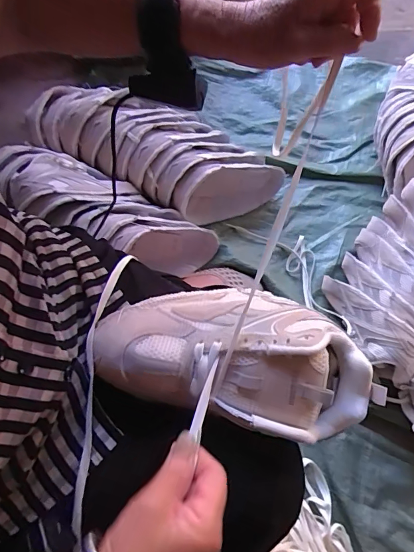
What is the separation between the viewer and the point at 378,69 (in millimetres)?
1011

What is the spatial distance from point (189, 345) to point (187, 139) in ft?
1.818

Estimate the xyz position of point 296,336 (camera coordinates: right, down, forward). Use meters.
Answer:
(0.076, 0.051, 0.340)

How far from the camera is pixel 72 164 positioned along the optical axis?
0.772 meters

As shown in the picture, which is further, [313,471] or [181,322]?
[313,471]

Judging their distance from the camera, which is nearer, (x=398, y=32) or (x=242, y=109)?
(x=242, y=109)

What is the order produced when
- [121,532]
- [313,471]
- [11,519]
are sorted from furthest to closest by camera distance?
[313,471] > [11,519] > [121,532]

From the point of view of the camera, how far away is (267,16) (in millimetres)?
325

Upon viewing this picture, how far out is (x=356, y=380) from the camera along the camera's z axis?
1.179 feet

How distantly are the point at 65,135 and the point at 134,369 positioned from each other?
630 millimetres

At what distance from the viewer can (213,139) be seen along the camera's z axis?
0.823m

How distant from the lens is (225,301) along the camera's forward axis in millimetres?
408

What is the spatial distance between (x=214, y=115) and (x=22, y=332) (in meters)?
0.800

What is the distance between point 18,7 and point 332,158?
0.770 m

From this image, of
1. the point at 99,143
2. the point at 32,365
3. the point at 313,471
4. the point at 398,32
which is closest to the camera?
the point at 32,365

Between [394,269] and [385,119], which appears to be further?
[385,119]

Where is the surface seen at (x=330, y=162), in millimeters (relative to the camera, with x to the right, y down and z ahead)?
(290, -267, 934)

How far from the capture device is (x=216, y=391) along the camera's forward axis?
0.352 metres

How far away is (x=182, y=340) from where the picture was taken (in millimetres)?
364

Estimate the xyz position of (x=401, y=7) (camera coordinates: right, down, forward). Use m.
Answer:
(0.558, -0.769, 1.141)

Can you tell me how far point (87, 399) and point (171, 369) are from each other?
98 mm

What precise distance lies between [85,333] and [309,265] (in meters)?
0.569

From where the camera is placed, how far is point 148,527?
265mm
